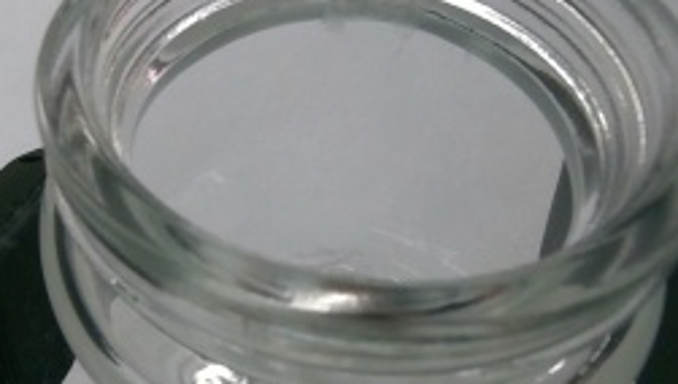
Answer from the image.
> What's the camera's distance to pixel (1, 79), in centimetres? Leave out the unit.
22.5
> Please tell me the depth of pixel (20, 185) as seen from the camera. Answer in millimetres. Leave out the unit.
83
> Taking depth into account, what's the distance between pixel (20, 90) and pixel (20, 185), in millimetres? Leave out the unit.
164
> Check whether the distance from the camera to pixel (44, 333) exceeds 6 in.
Nope
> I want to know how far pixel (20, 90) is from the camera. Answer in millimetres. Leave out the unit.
223
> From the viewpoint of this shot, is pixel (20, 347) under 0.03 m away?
Nope
